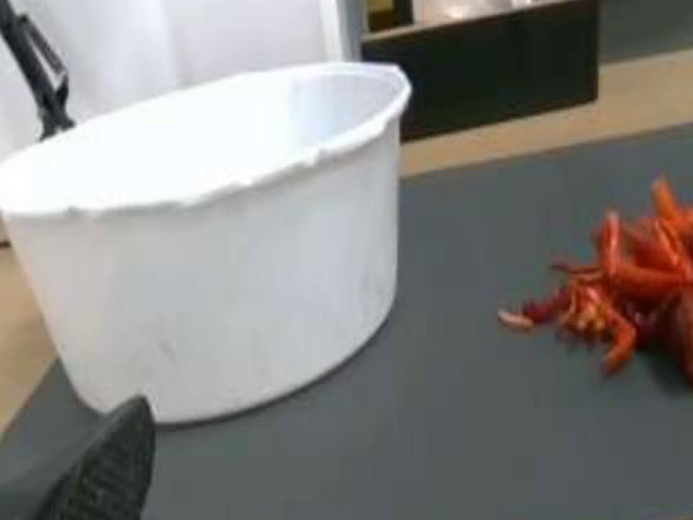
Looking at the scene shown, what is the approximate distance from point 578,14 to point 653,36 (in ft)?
7.953

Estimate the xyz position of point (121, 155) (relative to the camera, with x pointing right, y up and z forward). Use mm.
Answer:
(-146, 50, 490)

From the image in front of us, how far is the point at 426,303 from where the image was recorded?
15.35 inches

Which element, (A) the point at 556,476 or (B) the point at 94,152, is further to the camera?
(B) the point at 94,152

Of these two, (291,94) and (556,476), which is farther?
(291,94)

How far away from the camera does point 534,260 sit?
0.419 m

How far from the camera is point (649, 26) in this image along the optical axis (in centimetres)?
284.9

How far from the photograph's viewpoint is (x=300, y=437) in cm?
31.1

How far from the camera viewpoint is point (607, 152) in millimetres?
563

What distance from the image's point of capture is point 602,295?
0.345m

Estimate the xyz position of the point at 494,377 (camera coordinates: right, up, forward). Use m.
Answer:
(0.068, -0.041, 0.326)

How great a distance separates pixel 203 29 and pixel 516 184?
1.513 ft

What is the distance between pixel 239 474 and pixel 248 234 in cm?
7.7

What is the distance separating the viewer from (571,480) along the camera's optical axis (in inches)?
10.39

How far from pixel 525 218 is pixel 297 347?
0.662 feet

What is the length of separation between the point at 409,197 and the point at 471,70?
0.751ft

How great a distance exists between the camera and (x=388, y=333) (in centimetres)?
37.1

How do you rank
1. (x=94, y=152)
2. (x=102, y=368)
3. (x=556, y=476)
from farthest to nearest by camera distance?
(x=94, y=152) → (x=102, y=368) → (x=556, y=476)

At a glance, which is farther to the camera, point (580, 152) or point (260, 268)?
point (580, 152)

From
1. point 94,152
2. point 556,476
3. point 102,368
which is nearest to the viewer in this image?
point 556,476

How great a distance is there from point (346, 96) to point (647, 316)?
219 mm

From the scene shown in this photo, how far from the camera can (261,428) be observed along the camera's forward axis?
1.057ft

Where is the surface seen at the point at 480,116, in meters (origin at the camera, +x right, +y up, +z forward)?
(0.136, 0.106, 0.728)
